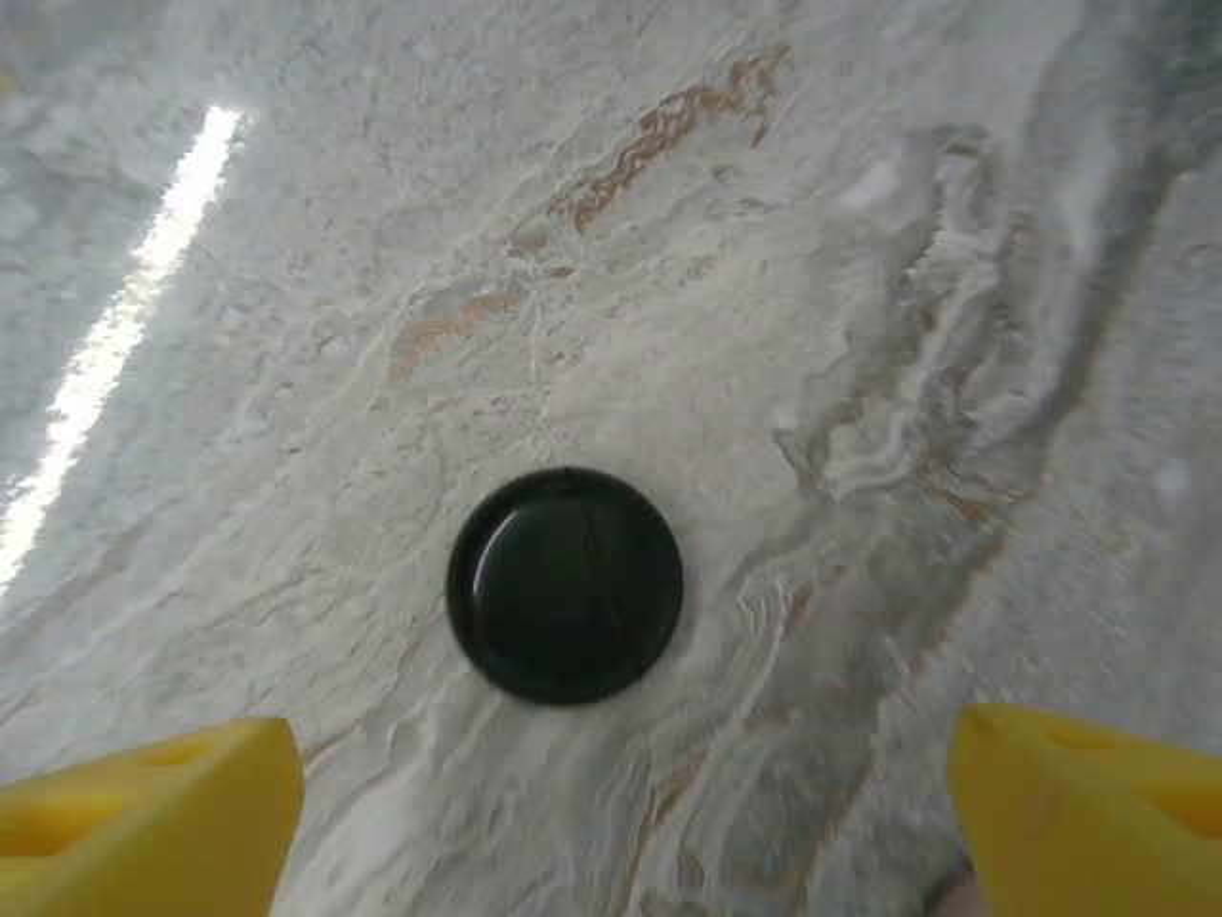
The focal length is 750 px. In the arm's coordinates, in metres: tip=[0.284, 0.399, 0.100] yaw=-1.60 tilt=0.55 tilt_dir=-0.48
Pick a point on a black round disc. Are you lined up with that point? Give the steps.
Black round disc: pixel (564, 585)
Spot straight below the gripper: (545, 652)
Gap right in the image: about 0.005 m
Gap up in the image: about 0.013 m
Image right, in the arm's axes = (cos(yaw), sin(yaw)) = (cos(-1.60), sin(-1.60)) = (-0.029, -1.000)
Image up, in the arm's axes = (-sin(yaw), cos(yaw)) = (1.000, -0.029)
Move = gap right * image right + gap up * image up = 0.005 * (-0.029, -1.000) + 0.013 * (1.000, -0.029) = (0.013, -0.005) m
Target = tip + move = (0.284, 0.399) + (0.013, -0.005) = (0.297, 0.394) m
Distance to move = sqrt(0.013^2 + (-0.005)^2) = 0.014 m
Lined up (within 0.02 m)? 0.014 < 0.02, so yes
